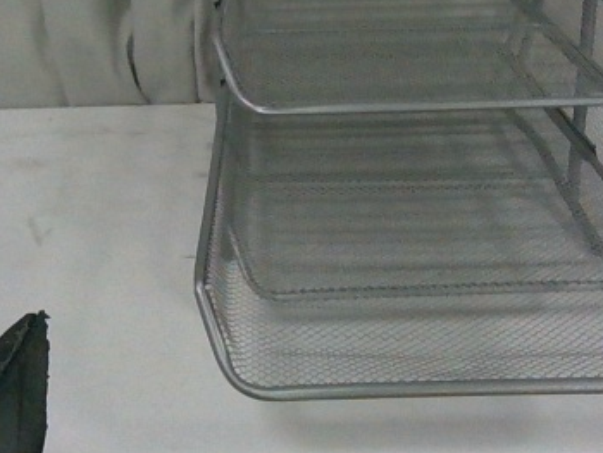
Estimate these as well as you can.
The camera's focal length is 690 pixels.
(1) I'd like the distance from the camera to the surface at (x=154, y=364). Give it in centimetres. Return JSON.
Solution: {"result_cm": 44.9}
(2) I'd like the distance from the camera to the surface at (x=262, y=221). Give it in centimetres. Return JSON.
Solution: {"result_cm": 57.2}
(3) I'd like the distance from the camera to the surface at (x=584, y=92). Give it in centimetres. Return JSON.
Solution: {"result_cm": 42.7}
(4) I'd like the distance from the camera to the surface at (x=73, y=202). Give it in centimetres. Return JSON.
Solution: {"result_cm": 59.8}
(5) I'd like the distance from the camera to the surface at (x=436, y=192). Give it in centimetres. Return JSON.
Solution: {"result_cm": 60.2}
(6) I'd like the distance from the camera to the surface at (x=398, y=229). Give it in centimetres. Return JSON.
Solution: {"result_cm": 56.1}
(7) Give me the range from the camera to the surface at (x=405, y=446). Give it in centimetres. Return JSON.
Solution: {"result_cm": 40.2}
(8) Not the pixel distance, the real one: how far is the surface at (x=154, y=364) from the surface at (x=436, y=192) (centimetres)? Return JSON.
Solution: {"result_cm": 28.8}
